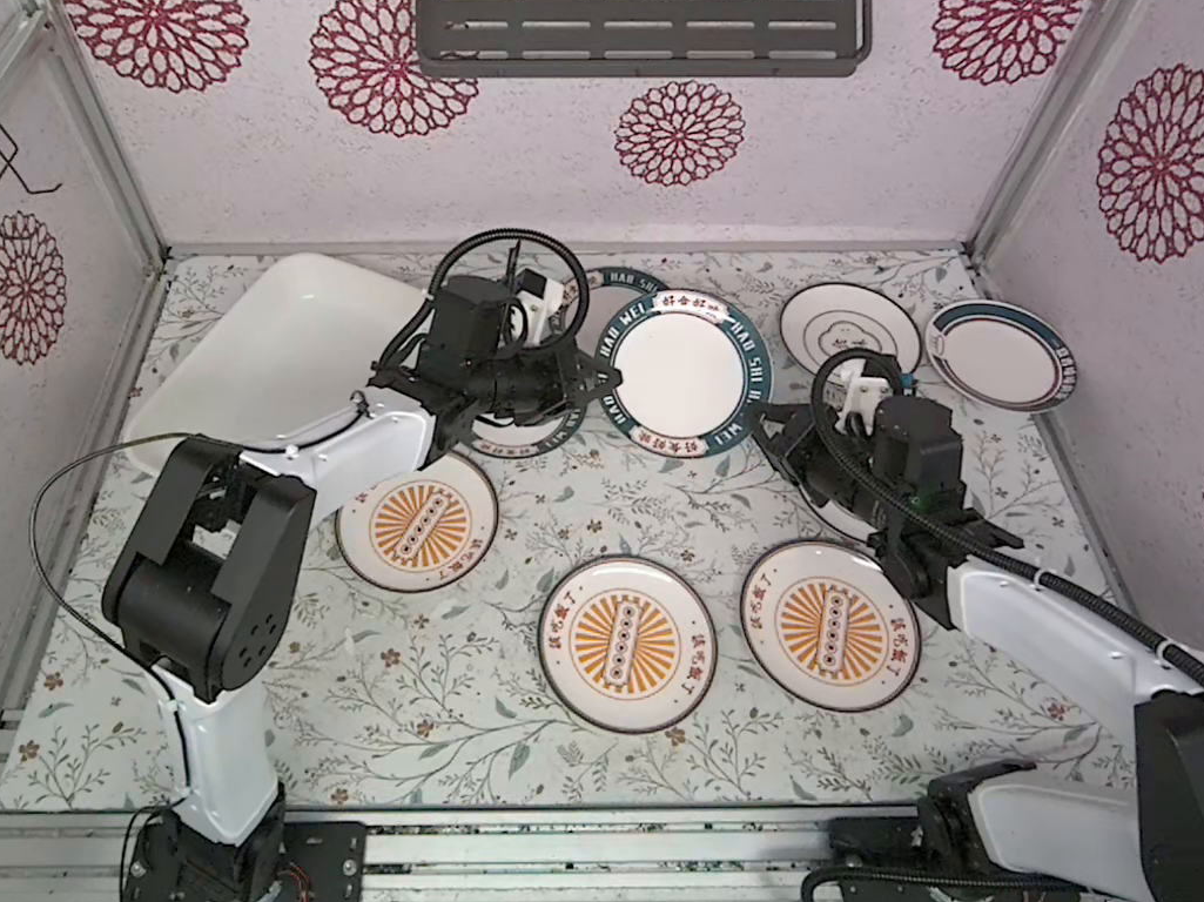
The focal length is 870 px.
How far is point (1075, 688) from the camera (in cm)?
52.9
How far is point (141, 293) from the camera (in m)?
1.265
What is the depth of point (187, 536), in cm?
55.1
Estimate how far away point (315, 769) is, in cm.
81.0
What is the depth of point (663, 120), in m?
1.144
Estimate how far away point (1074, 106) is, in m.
1.078
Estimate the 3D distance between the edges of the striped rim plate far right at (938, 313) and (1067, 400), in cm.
18.1
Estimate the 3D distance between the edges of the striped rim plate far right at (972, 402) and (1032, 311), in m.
0.172
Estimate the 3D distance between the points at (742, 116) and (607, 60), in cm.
26.4
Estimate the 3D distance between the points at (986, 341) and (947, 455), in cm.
55.2
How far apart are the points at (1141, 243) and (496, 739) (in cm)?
88.2
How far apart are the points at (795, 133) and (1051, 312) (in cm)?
40.7
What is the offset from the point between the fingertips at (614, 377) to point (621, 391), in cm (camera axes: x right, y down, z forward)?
0.6, 1.4, -1.1
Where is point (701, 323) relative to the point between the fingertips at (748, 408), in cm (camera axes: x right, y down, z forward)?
-4.0, -8.5, 3.7
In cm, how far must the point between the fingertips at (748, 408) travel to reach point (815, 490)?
11.5
